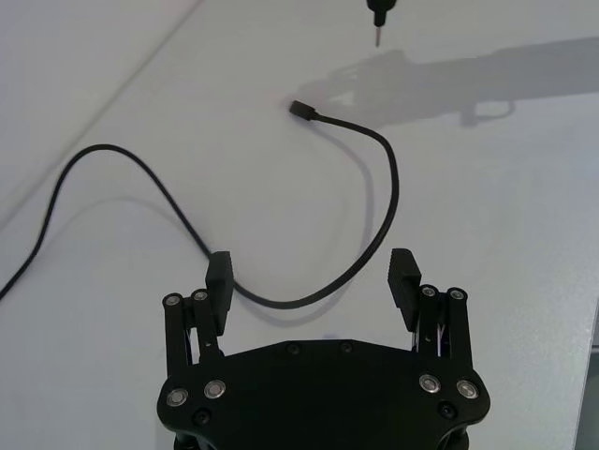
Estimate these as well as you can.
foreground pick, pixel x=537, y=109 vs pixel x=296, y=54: pixel x=537, y=109
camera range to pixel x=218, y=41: 0.543 m
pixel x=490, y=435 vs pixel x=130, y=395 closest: pixel x=490, y=435
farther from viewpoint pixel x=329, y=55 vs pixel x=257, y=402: pixel x=329, y=55
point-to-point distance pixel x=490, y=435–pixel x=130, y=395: 0.232 m
